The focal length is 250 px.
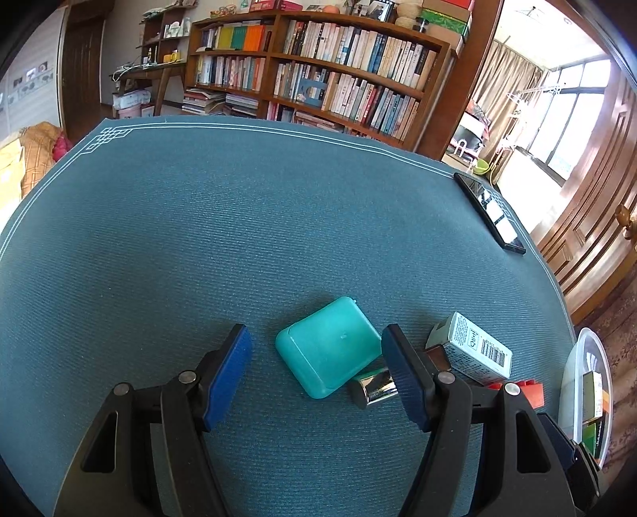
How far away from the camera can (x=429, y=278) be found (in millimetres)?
179

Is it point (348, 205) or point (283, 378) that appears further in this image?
point (348, 205)

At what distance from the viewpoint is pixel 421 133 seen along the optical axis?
0.958 meters

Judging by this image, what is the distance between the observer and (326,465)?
0.290 feet

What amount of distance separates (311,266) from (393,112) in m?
1.028

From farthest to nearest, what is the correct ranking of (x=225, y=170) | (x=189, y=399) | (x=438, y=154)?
(x=438, y=154), (x=225, y=170), (x=189, y=399)

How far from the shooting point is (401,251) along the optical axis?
0.625 ft

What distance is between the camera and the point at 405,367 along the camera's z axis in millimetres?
84

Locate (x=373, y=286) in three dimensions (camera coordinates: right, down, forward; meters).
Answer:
(0.040, 0.014, 0.162)

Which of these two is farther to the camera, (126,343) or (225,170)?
(225,170)

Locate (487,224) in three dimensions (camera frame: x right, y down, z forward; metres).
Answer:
(0.241, -0.057, 0.275)

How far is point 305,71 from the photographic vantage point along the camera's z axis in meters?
0.924

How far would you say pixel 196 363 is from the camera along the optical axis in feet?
0.344

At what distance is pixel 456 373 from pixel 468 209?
0.825 feet

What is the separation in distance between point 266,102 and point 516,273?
1.355m

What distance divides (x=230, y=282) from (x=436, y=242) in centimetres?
18.5

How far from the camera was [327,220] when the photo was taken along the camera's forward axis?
7.63 inches
